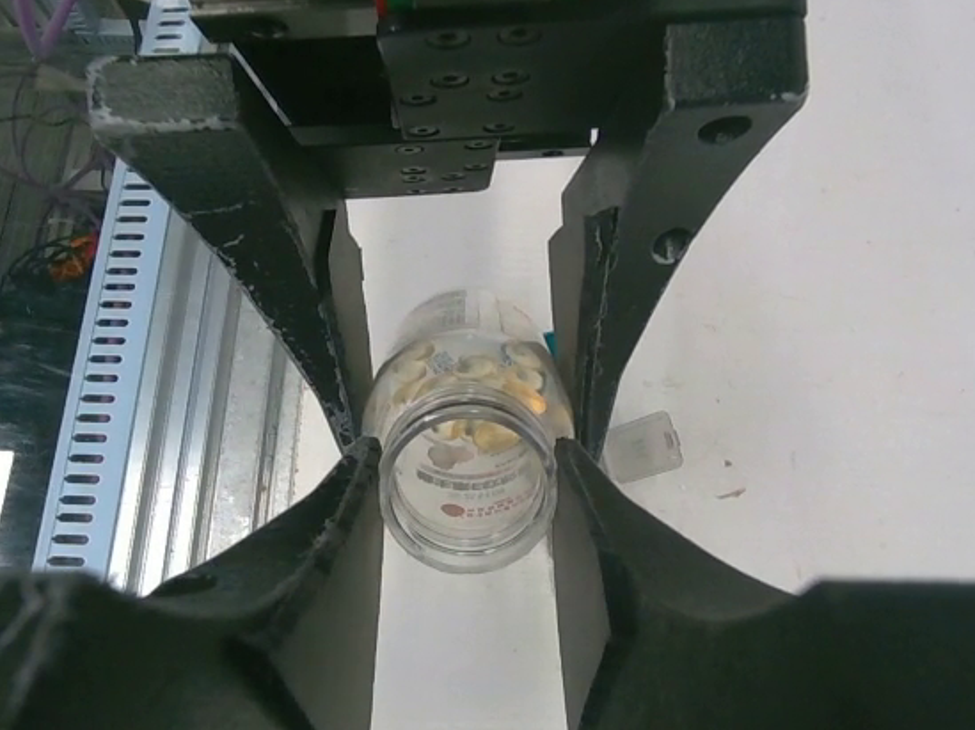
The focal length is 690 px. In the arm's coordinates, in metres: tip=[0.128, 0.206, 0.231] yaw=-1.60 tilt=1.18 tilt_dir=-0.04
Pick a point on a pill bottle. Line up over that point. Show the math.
Pill bottle: pixel (466, 411)
Going straight down, the gripper lands at: (471, 454)
Error right in the image ≈ -0.002 m
Error up in the image ≈ 0.006 m
Image right, in the arm's axes = (cos(yaw), sin(yaw)) = (cos(-1.60), sin(-1.60)) = (-0.029, -1.000)
Image up, in the arm's axes = (-sin(yaw), cos(yaw)) = (1.000, -0.029)
Move = error right × image right + error up × image up = -0.002 × (-0.029, -1.000) + 0.006 × (1.000, -0.029) = (0.006, 0.002) m
Goal = tip + move = (0.128, 0.206) + (0.006, 0.002) = (0.134, 0.208) m
Distance to move = √(0.006² + 0.002²) = 0.006 m
Already lined up (within 0.02 m)? 0.006 < 0.02, so yes
